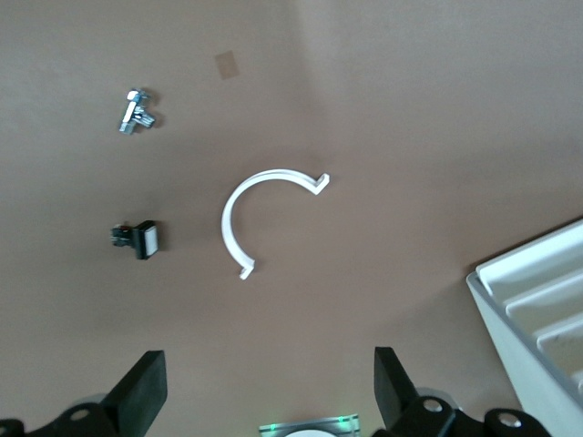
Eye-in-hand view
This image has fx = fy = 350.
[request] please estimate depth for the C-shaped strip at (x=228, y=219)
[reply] About 0.513 metres
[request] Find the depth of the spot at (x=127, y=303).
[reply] About 0.575 metres
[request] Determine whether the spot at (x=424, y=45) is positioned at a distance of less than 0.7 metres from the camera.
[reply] Yes
